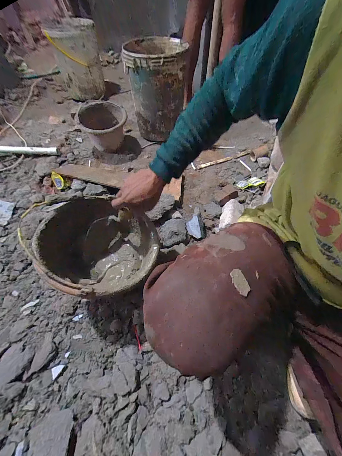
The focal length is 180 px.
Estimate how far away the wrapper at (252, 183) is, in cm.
88.3
